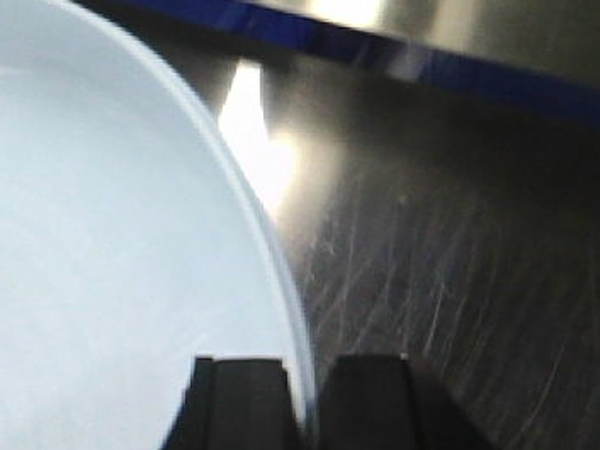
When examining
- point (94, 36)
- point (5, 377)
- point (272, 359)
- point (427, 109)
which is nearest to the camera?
point (272, 359)

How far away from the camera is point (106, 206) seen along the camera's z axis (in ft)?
0.522

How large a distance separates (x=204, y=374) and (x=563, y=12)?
0.237m

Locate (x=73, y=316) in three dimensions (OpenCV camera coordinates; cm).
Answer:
(-4.2, 1.7, 16.1)

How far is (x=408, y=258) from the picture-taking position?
13.83 inches

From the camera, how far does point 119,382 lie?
15.4 cm

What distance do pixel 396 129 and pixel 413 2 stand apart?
0.265 ft

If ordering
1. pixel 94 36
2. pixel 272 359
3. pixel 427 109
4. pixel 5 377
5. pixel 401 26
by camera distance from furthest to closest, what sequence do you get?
pixel 427 109
pixel 401 26
pixel 5 377
pixel 94 36
pixel 272 359

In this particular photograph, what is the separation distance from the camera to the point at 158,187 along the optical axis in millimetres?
152

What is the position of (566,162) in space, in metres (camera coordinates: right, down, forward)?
(0.115, -0.027, 0.363)

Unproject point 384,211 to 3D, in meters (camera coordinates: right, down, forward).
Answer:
(0.037, -0.006, 0.368)

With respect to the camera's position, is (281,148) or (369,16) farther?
(281,148)

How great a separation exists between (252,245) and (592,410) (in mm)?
213

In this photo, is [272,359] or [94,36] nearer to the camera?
[272,359]

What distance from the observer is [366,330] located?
13.31 inches

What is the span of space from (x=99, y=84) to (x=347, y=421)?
83 millimetres

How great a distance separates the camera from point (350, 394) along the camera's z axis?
0.102 metres

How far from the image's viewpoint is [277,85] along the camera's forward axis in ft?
1.409

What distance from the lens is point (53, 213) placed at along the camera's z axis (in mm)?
164

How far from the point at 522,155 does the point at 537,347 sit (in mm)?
90

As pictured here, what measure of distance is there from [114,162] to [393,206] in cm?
22.4

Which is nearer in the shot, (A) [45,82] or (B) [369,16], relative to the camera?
(A) [45,82]

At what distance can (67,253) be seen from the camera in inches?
6.41
